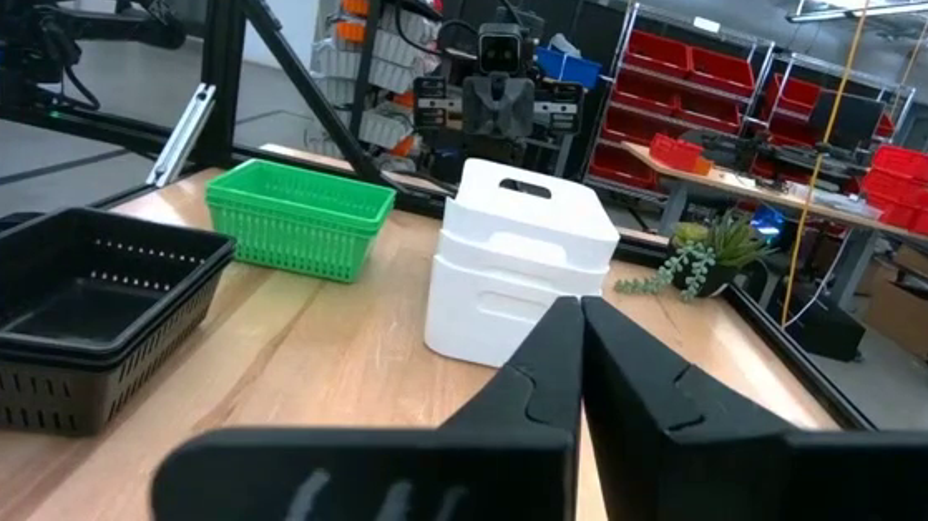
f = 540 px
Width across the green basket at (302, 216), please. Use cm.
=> Approx. 14.2 cm.
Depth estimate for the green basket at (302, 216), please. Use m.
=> Approx. 0.458 m.
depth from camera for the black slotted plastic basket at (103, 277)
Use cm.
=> Approx. 37.2 cm.
